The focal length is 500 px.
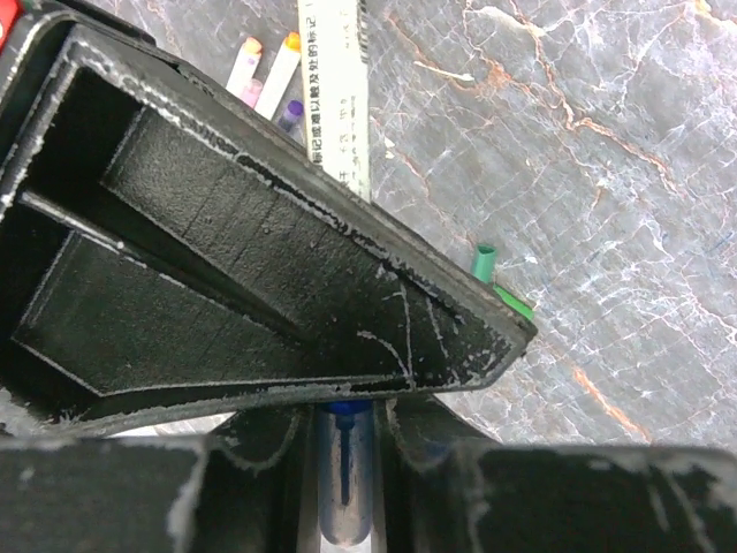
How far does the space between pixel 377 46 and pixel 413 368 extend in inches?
9.49

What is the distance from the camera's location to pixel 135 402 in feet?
0.283

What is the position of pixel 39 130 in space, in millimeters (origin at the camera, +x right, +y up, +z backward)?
(-41, 18, -61)

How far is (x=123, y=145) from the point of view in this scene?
0.074m

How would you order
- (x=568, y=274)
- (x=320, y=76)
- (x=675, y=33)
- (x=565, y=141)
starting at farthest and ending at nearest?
1. (x=568, y=274)
2. (x=565, y=141)
3. (x=675, y=33)
4. (x=320, y=76)

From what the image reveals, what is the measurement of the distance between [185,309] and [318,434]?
0.031 meters

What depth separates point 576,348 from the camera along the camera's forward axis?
1.023 feet

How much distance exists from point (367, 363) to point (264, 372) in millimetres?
18

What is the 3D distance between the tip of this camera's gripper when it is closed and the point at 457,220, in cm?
17.7

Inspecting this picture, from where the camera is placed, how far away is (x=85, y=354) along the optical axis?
87 millimetres

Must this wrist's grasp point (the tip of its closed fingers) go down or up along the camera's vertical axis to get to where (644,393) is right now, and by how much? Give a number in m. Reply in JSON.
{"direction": "down", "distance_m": 0.052}

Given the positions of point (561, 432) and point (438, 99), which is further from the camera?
point (561, 432)

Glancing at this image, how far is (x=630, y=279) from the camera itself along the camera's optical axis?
0.277 m

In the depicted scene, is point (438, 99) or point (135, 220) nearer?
point (135, 220)

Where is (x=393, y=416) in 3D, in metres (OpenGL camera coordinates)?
(0.004, -0.024, -0.085)

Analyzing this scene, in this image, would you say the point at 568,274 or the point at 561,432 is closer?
the point at 568,274

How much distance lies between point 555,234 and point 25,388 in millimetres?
264

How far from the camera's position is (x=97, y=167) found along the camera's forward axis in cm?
7.3

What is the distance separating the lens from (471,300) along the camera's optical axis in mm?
83

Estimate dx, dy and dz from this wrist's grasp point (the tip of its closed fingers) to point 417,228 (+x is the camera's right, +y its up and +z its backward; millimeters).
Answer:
(38, 50, -173)

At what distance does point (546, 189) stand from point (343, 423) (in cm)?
22.4

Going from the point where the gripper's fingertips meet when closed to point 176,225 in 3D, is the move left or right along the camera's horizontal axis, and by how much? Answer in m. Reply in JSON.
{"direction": "left", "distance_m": 0.025}

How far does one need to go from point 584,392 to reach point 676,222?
4.88 inches

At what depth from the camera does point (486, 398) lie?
0.362 meters

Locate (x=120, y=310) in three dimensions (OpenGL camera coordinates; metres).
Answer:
(-0.043, -0.006, -0.084)

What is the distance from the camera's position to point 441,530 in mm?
33

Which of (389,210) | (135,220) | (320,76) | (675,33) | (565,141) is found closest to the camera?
(135,220)
